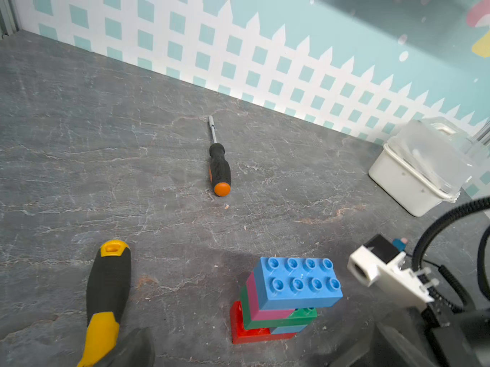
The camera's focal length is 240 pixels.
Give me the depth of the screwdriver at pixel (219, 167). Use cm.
33.9 centimetres
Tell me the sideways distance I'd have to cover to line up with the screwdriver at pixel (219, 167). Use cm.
left 5.3 centimetres
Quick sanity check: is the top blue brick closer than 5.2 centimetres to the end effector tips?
no
